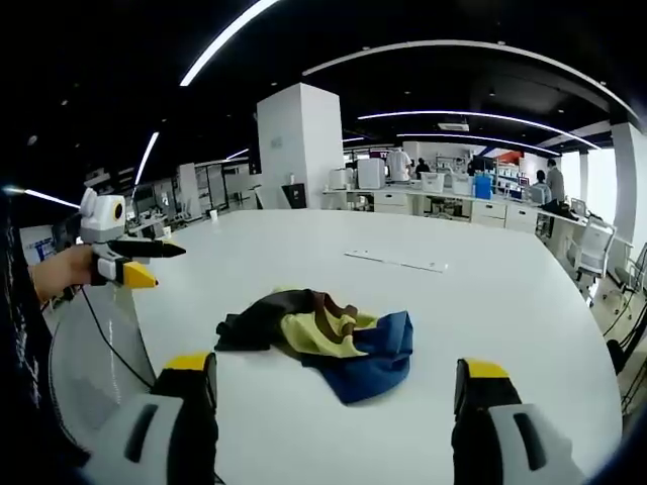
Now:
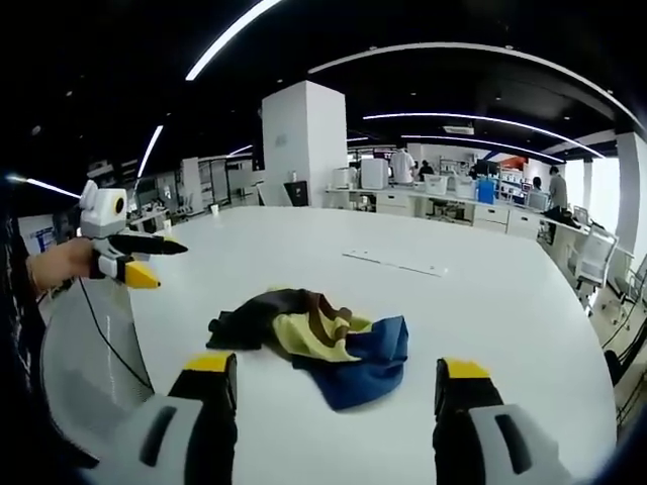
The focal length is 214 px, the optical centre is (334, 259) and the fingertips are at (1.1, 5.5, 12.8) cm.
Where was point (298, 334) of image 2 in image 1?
[306, 333]
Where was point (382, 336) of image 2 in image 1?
[388, 331]
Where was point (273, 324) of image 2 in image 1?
[281, 325]
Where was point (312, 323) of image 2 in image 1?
[319, 322]
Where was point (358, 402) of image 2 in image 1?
[367, 395]
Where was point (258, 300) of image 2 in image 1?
[265, 302]
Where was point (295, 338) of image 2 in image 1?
[303, 337]
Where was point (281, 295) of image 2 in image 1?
[287, 296]
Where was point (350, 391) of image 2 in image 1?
[359, 385]
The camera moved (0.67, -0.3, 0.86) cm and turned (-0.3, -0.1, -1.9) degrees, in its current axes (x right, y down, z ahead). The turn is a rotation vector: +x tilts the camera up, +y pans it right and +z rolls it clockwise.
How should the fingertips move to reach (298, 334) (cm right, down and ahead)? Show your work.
Same point in image 1: (306, 333)
Lens distortion: small
With the camera's turn undone = (306, 333) rotated by (0.3, 0.1, 1.9) degrees = (304, 331)
Disparity in x = 304 - 298 = 6 px, too small to triangulate
Depth by eye ≈ 26.8 cm
Right of the camera ≈ -4.7 cm
Down from the camera ≈ 10.0 cm
From the fingertips = (right, down, depth) - fingertips = (-4.7, 10.0, 26.8) - (1.1, 5.5, 12.8) = (-5.8, 4.5, 14.0) cm
If I closed now, would that point be between the fingertips? no
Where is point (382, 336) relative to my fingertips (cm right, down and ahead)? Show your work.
Same point in image 1: (388, 331)
Lens distortion: small
With the camera's turn undone = (388, 331) rotated by (0.3, 0.1, 1.9) degrees = (386, 332)
Disparity in x = 386 - 382 = 4 px, too small to triangulate
Depth by eye ≈ 24.8 cm
Right of the camera ≈ 6.0 cm
Down from the camera ≈ 9.6 cm
From the fingertips = (right, down, depth) - fingertips = (6.0, 9.6, 24.8) - (1.1, 5.5, 12.8) = (4.9, 4.1, 12.0) cm
If I closed now, would that point be between the fingertips? no
